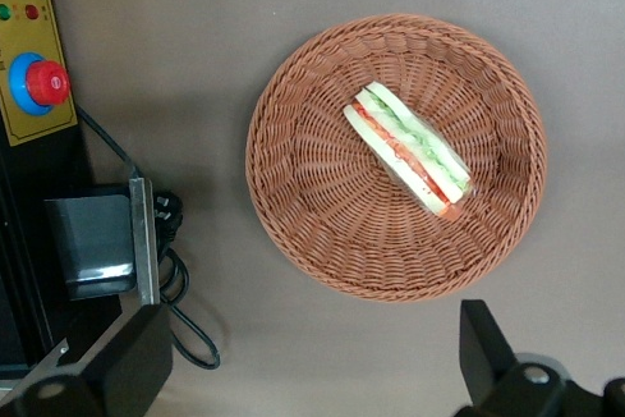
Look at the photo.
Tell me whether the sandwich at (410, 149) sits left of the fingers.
no
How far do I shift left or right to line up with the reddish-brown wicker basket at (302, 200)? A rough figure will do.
7 cm left
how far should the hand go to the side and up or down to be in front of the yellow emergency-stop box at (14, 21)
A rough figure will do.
31 cm left and 11 cm up
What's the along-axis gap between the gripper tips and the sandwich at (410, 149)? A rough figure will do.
28 cm
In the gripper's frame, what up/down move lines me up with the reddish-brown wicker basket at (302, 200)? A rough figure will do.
7 cm down
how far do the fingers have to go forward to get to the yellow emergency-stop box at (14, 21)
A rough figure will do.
30 cm
